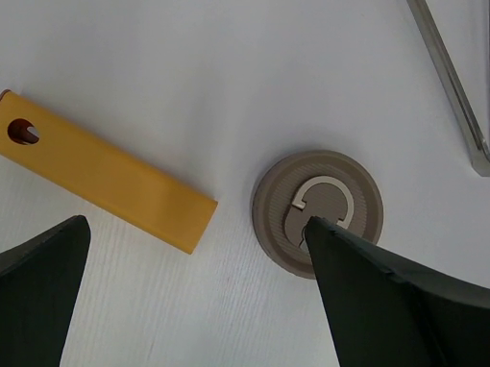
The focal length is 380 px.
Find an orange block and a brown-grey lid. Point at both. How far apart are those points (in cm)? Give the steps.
Orange block: pixel (57, 150), depth: about 30.3 cm
Brown-grey lid: pixel (287, 176), depth: about 33.0 cm
Difference in the image plane: about 19.4 cm
Depth difference = 33.0 - 30.3 = 2.7 cm
Total distance = sqrt(difference in the image plane^2 + depth difference^2) = sqrt(19.4^2 + 2.7^2) = 19.6 cm
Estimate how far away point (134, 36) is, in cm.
33.6
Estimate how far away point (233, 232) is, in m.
0.34
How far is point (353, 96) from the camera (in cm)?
35.2
